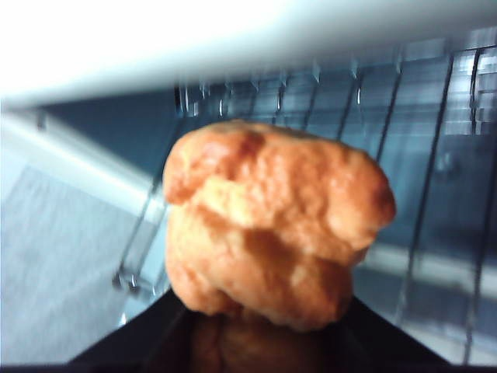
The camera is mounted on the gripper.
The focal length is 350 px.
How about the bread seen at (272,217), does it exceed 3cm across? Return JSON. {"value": true}
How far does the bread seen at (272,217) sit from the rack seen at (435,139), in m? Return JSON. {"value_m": 0.171}
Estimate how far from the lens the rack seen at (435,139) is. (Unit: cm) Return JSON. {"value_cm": 20.4}
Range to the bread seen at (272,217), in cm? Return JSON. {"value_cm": 7.0}
